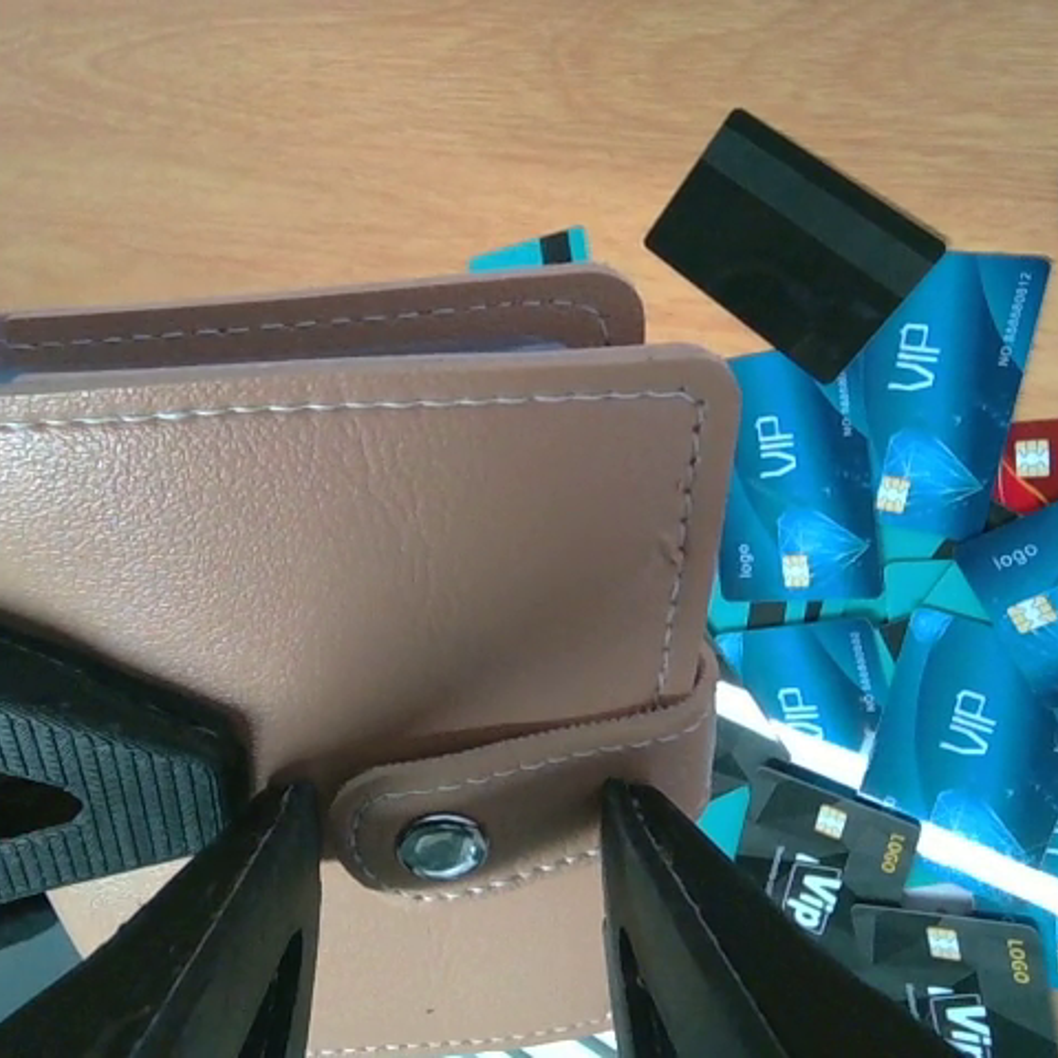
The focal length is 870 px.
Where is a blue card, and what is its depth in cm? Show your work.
Location: (801, 527)
Opposite edges: (800, 371), (800, 598)
Size in pixels = 598 - 371 = 227 px
Actual size ≈ 7.7 cm
Distance from the camera = focal length × actual size / size in pixels = 870 × 7.7 / 227 = 29.5 cm
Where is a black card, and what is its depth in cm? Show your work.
Location: (805, 254)
Opposite edges: (689, 176), (888, 315)
Size in pixels = √((888 - 689)² + (315 - 176)²) = 243 px
Actual size ≈ 8.3 cm
Distance from the camera = focal length × actual size / size in pixels = 870 × 8.3 / 243 = 29.7 cm
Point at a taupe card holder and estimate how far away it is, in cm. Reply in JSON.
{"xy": [400, 523], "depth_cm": 7.6}
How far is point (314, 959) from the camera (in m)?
0.100
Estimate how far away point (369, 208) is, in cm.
38.0
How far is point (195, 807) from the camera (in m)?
0.086
